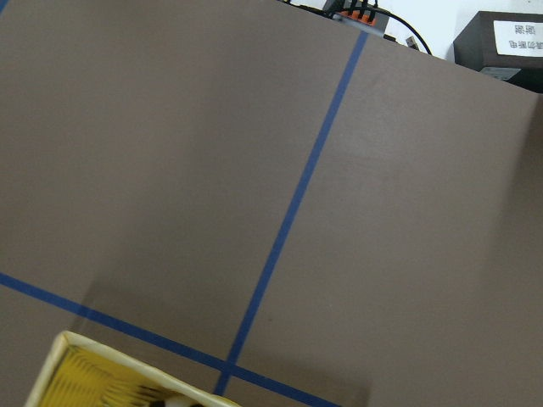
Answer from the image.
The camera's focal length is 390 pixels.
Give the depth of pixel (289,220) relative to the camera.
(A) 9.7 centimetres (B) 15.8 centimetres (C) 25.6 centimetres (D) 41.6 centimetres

(D) 41.6 centimetres

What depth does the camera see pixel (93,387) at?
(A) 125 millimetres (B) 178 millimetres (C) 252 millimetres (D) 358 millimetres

(D) 358 millimetres

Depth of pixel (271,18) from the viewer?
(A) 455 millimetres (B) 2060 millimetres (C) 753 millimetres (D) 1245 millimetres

(A) 455 millimetres

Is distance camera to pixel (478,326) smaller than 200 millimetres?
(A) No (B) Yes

(A) No

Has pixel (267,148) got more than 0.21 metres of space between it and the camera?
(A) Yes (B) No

(A) Yes

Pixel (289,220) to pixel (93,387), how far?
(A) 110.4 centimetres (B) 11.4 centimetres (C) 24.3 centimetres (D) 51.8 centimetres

(C) 24.3 centimetres

